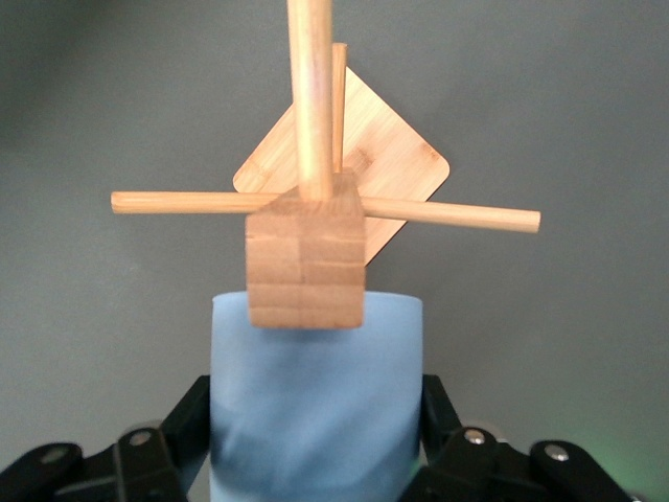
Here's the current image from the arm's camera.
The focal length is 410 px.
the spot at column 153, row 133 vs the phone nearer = not in view
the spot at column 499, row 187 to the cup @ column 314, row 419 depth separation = 306 mm
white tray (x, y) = no white tray visible
